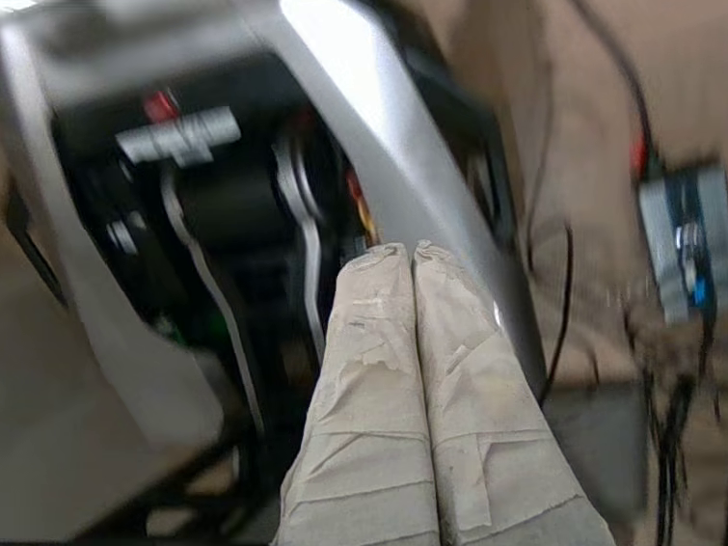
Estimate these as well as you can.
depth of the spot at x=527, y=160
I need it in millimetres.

About 810 millimetres

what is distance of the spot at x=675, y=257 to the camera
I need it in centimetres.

About 83.9 centimetres

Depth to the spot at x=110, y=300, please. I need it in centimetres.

About 75.5 centimetres

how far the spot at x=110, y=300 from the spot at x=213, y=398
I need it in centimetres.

About 18.7 centimetres

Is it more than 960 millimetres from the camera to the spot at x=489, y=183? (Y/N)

N

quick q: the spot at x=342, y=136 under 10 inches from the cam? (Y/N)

N

